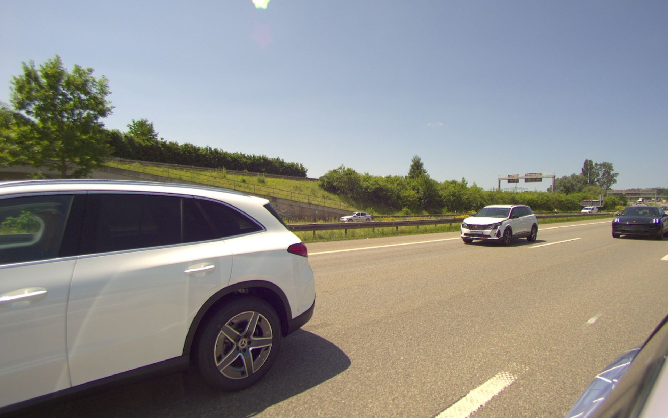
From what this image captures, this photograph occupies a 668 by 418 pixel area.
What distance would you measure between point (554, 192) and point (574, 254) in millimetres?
81999

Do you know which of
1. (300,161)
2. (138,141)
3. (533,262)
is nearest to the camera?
(533,262)

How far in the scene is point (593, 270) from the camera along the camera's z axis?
8.21 meters

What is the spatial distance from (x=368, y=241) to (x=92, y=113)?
1437cm

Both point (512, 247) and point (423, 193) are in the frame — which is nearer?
point (512, 247)

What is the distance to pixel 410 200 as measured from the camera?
56912 millimetres

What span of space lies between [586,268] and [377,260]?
5.07 metres

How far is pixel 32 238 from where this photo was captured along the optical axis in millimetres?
3152

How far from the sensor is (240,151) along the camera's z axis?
63.1m

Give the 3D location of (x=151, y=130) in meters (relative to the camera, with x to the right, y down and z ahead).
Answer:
(-28.26, -11.32, 54.85)

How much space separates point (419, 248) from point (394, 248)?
853 millimetres

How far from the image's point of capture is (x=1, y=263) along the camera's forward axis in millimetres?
2047

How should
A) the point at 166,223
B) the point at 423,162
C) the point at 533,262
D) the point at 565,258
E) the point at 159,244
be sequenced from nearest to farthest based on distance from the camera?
the point at 166,223 → the point at 159,244 → the point at 533,262 → the point at 565,258 → the point at 423,162

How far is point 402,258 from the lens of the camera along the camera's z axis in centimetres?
1005

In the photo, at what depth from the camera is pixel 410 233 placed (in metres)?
19.1

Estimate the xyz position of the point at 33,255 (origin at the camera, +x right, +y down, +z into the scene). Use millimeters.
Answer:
(-1829, 297, 2134)

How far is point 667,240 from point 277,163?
5777 centimetres

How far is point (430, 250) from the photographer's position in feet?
38.2

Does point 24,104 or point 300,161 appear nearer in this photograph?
point 24,104

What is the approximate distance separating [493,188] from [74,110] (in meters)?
69.6

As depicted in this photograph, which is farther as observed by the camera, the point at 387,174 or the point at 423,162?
the point at 423,162

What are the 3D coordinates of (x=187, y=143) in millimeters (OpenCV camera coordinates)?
(-23338, -9707, 56658)

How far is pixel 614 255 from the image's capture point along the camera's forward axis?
10677mm
